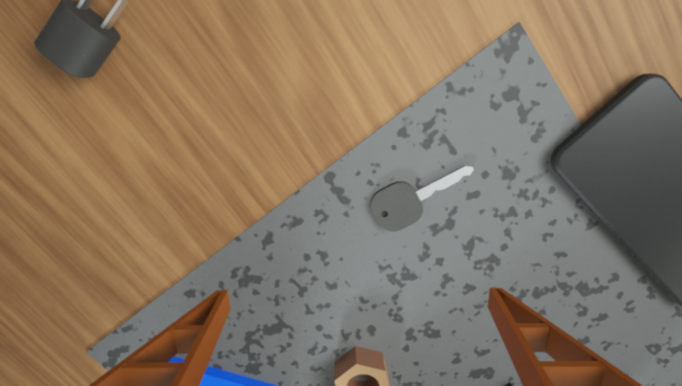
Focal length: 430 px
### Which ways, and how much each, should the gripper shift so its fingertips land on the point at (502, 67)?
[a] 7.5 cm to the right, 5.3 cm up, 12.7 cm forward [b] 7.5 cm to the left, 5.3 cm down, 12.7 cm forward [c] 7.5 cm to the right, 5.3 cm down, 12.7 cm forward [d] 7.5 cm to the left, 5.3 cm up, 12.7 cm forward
[a] 7.5 cm to the right, 5.3 cm up, 12.7 cm forward

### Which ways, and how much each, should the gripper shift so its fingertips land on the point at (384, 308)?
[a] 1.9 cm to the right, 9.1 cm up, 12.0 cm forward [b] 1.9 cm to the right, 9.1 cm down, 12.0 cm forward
[b] 1.9 cm to the right, 9.1 cm down, 12.0 cm forward

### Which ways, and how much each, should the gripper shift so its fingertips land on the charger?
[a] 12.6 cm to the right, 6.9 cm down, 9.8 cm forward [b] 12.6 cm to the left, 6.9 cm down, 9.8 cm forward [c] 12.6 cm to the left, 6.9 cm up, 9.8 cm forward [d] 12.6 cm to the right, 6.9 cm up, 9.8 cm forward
[c] 12.6 cm to the left, 6.9 cm up, 9.8 cm forward

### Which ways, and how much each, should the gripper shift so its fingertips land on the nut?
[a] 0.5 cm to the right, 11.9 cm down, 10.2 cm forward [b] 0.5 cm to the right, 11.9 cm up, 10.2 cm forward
[a] 0.5 cm to the right, 11.9 cm down, 10.2 cm forward

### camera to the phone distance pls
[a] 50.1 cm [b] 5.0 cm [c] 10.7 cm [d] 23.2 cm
[d] 23.2 cm

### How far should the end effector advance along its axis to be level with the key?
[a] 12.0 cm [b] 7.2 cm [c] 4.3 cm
[a] 12.0 cm

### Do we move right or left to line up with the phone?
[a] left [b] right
[b] right

